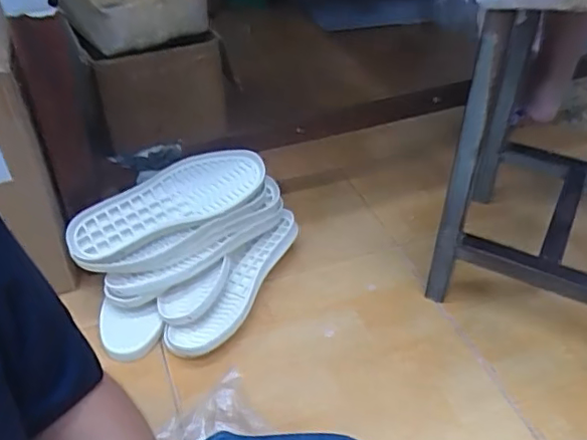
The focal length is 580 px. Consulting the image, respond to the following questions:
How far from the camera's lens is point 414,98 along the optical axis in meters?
0.973

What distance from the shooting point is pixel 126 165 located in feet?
2.764

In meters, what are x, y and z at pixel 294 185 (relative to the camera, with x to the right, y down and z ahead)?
(0.001, -0.067, 1.120)

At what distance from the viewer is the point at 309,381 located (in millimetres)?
768

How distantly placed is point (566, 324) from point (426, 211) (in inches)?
12.52

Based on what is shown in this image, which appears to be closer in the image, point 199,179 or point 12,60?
point 12,60

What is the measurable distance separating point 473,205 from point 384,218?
0.162 metres

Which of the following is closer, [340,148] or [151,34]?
[151,34]

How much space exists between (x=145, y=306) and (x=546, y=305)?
596mm

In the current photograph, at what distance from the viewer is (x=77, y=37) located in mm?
952

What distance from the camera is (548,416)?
2.415 ft

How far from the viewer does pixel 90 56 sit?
929mm

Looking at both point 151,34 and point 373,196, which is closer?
point 151,34

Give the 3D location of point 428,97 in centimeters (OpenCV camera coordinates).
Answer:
(22.9, -20.7, 97.8)

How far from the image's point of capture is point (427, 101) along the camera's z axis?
974mm

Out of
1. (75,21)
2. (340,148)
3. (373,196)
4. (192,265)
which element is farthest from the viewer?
(340,148)

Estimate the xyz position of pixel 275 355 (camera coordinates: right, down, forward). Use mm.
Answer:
(-24, 186, 794)

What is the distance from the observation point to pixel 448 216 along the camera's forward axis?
2.427 feet

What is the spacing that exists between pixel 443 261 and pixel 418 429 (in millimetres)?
229

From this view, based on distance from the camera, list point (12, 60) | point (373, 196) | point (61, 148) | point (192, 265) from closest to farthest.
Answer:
point (12, 60)
point (61, 148)
point (192, 265)
point (373, 196)

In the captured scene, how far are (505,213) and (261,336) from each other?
51.0 cm

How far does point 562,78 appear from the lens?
0.954 meters

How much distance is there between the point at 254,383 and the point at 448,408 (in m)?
0.251
